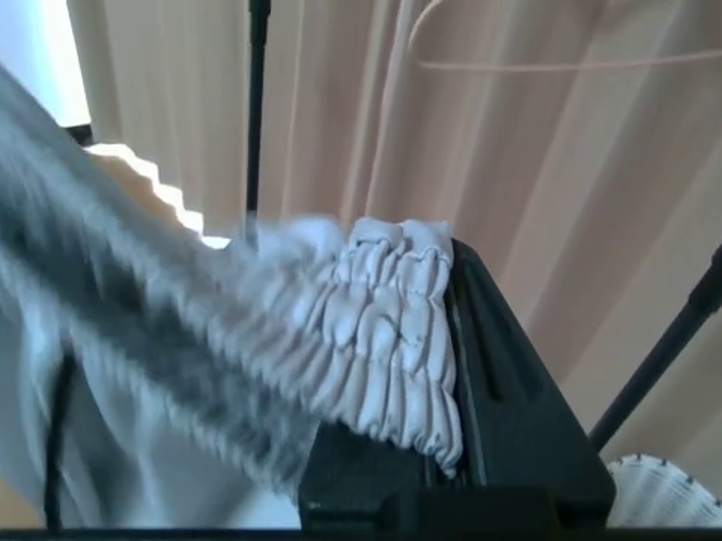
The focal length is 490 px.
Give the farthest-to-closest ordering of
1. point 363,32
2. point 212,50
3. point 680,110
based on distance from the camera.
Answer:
point 212,50
point 363,32
point 680,110

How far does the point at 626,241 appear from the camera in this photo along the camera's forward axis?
0.676m

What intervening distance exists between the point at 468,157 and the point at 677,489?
55.3 cm

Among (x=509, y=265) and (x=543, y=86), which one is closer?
(x=543, y=86)

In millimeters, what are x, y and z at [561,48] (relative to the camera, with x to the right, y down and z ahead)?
(256, -283, 609)

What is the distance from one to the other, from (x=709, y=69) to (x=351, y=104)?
0.539 metres

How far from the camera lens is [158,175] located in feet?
4.704

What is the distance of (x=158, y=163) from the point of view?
140.2 centimetres

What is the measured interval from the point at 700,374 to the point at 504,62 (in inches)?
21.15

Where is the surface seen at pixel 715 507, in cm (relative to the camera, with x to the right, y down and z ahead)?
(44.4, 29.7, 58.3)

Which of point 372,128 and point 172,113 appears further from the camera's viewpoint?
point 172,113

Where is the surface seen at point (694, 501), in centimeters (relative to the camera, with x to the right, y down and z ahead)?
(43.2, 30.0, 60.6)

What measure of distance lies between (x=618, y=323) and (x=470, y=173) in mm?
331

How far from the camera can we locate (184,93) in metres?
1.146

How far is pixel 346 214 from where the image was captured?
1.017m

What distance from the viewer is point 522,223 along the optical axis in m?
0.773

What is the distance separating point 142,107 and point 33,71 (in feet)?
1.801

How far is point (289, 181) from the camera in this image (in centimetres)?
102.3

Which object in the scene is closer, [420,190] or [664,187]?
[664,187]

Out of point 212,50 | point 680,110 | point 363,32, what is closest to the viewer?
point 680,110

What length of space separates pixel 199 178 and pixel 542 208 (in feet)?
2.942

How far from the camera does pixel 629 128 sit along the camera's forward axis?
61.4 cm

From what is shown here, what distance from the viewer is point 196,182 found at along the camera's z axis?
1.307 metres
